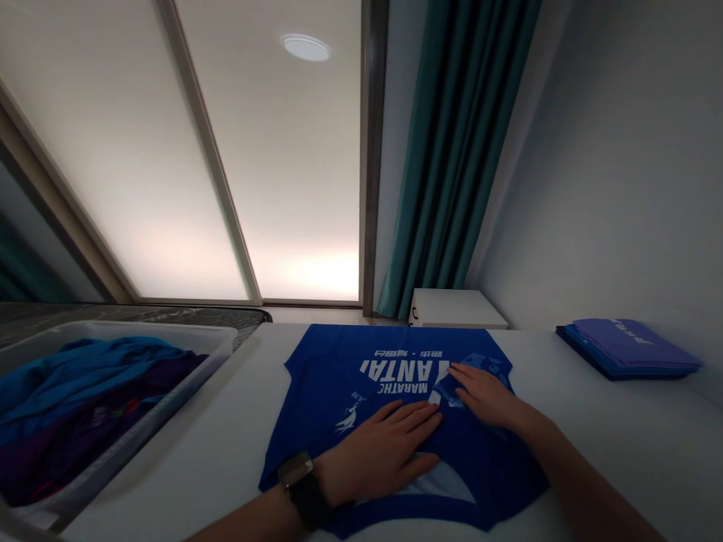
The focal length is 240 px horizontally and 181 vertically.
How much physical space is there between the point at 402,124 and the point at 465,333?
1.143 m

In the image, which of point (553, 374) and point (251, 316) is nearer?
point (553, 374)

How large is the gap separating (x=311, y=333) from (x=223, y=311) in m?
0.621

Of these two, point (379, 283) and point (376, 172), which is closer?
point (376, 172)

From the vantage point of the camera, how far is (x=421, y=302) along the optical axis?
1271mm

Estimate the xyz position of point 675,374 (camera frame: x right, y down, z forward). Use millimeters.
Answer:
(638, 283, 370)

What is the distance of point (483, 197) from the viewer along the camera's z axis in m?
1.087

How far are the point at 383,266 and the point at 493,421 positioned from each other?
122.0 cm

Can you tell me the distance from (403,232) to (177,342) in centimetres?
103.0

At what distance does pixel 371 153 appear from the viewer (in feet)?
3.884

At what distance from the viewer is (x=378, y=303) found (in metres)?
1.663

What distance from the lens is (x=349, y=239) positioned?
163.6cm

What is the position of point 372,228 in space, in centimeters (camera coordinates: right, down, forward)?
(7.4, -33.0, 139.2)

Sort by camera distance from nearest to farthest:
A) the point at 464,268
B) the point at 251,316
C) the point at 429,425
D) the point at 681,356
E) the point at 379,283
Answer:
1. the point at 429,425
2. the point at 681,356
3. the point at 251,316
4. the point at 464,268
5. the point at 379,283

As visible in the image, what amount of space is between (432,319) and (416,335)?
594 mm

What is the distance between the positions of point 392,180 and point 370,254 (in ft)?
1.913

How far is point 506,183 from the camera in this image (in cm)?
114.1

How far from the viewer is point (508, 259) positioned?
1102 millimetres

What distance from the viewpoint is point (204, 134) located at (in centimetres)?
130.3

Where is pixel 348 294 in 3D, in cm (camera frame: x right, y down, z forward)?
(-8.8, 24.6, 192.8)

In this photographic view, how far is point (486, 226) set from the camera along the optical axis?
130.7cm

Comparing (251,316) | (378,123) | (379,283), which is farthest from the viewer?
(379,283)

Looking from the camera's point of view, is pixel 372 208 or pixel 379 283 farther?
pixel 379 283
